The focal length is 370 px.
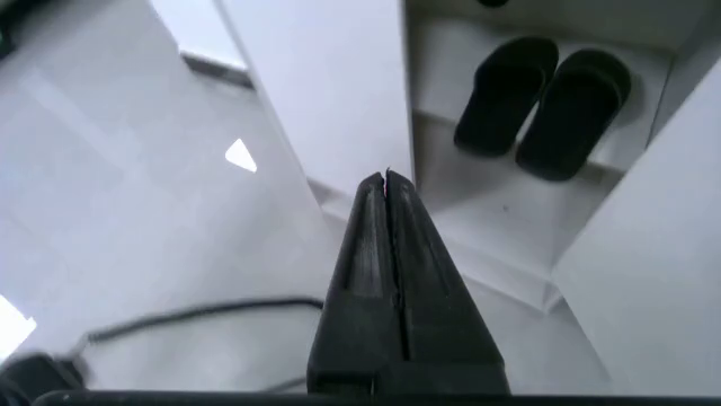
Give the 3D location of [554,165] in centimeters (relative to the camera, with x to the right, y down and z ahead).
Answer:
(21.1, -3.9, 39.4)

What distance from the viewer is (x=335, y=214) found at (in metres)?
0.81

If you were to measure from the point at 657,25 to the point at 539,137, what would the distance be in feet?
0.61

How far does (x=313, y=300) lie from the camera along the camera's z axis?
28.69 inches

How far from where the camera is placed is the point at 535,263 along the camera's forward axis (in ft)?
1.93

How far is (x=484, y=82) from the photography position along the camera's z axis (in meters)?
0.44

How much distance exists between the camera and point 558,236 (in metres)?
0.57

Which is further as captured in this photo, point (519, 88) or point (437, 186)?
point (437, 186)

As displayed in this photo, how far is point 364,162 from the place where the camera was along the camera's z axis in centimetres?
67.0

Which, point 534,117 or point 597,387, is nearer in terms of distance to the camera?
point 534,117

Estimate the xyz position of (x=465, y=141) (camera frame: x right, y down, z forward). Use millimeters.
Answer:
(129, -73, 443)

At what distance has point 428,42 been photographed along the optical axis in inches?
20.40

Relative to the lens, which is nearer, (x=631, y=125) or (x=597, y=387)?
(x=631, y=125)

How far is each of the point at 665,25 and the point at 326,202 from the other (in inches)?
24.59

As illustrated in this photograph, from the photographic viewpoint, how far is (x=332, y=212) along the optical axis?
32.05 inches

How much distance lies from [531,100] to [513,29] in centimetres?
14.4

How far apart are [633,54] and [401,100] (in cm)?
27.4

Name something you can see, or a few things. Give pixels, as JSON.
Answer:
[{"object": "cable", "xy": [193, 316]}]
